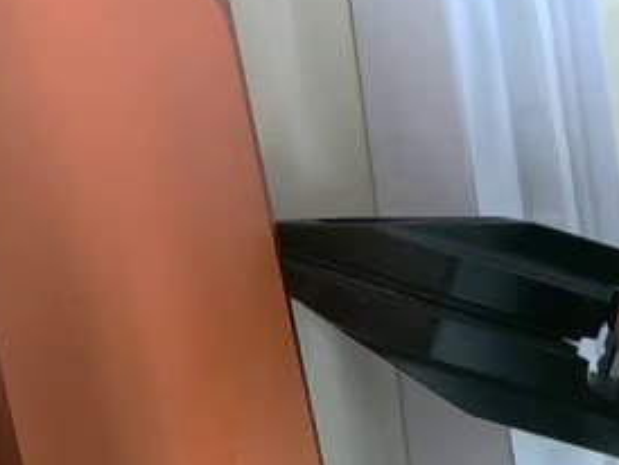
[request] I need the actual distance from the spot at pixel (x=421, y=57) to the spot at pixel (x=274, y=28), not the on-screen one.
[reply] about 0.033 m
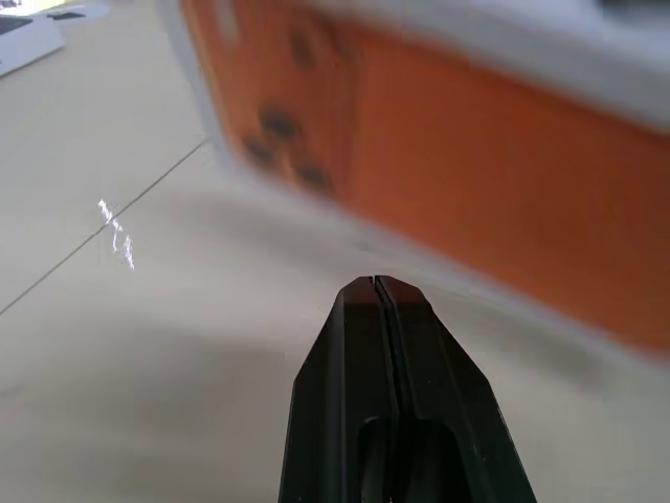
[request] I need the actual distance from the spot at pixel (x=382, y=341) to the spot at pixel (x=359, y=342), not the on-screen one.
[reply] about 0.004 m
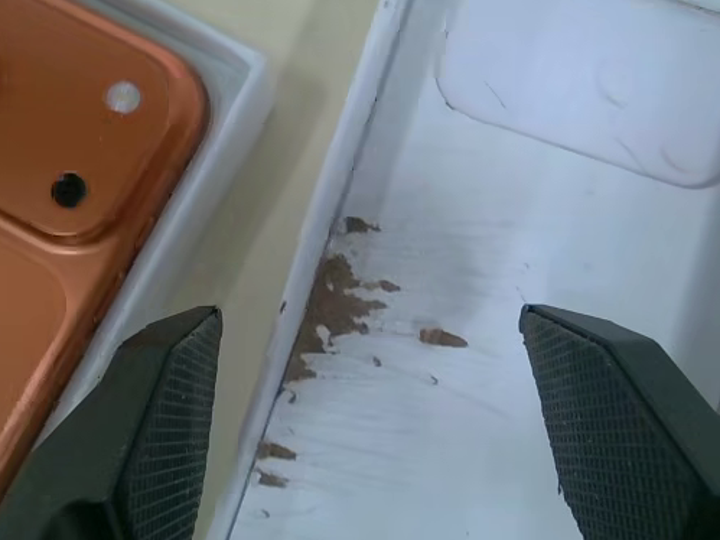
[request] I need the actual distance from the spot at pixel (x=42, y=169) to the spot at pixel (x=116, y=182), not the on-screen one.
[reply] about 0.015 m
